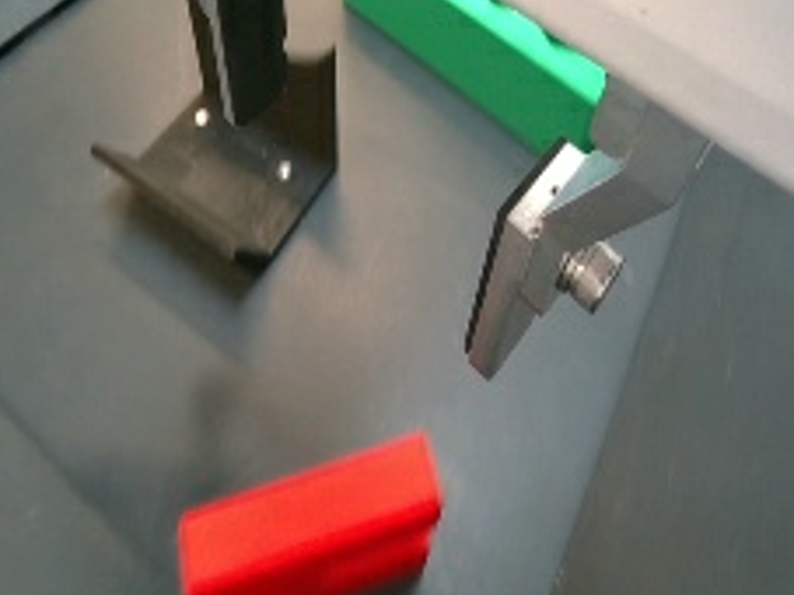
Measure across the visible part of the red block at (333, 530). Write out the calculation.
True size ≈ 9.9 cm
Edge pixels: (184, 584), (437, 493)
Apparent size = sqrt((437 - 184)^2 + (584 - 493)^2) = 269 px
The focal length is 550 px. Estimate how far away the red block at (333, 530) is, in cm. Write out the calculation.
Depth = focal length * true size / apparent size = 550 * 9.9 / 269 = 20.2 cm
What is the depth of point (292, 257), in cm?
34.8
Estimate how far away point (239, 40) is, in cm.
15.7
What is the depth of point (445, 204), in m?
0.366
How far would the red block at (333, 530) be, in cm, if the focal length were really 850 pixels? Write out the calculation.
Depth = focal length * true size / apparent size = 850 * 9.9 / 269 = 31.3 cm
